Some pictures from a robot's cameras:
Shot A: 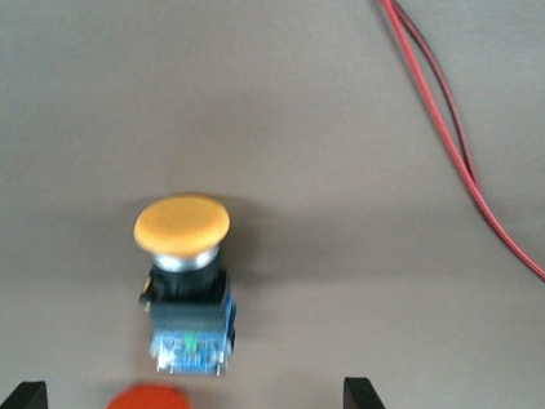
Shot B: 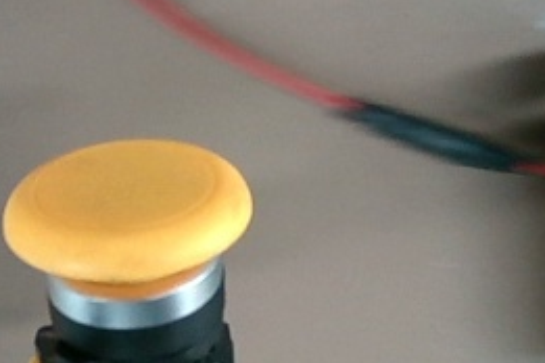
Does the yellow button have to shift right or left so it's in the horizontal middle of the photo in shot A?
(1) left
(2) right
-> (2)
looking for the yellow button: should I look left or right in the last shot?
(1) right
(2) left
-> (2)
